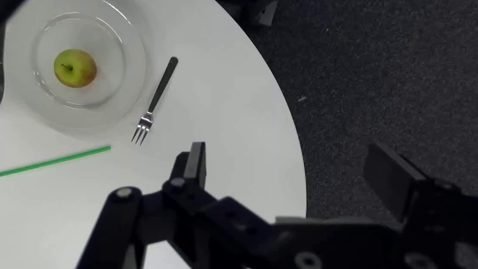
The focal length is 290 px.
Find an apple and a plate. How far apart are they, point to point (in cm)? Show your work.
Apple: at (75, 68), depth ≈ 50.1 cm
Plate: at (67, 19), depth ≈ 54.4 cm
Gap across the image ≈ 10.5 cm
Depth gap = 54.4 - 50.1 = 4.3 cm
Straight-line distance = √(gap across the image² + depth gap²) = √(10.5² + 4.3²) = 11.3 cm
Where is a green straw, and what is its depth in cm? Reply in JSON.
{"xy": [105, 148], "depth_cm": 60.5}
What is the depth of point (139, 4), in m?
0.556
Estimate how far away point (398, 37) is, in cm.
133.4
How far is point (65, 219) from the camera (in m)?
0.635
